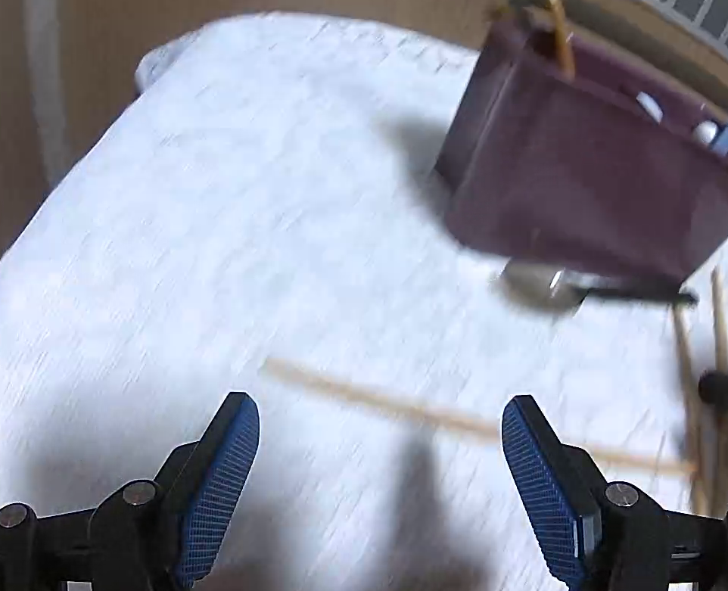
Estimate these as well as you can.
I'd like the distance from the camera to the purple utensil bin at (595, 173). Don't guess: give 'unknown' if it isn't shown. Around 18.7 cm.
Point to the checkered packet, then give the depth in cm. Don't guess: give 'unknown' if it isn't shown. unknown
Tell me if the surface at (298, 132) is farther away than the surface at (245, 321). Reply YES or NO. YES
